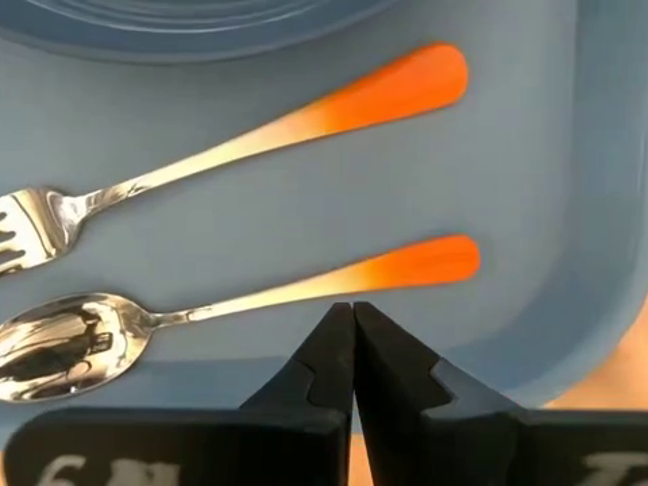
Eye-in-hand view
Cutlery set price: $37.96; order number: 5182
**checking depth order, pixel (137, 223) or pixel (477, 407) nearer the camera?**
Pixel (477, 407).

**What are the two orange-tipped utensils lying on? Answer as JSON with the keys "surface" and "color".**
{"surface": "tray", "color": "blue-grey"}

**please estimate depth for the spoon at pixel (209, 309)**
15.0 cm.

**How far is the tray at pixel (547, 161) from me, looking through this camera?**
15.5 cm.

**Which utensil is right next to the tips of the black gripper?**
The spoon

**Please compute the straight-line distance between pixel (137, 223) and the tray at pixel (547, 161).**
14.2 cm.

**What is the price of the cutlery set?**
$37.96

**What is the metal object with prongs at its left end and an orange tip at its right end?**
It is a fork.

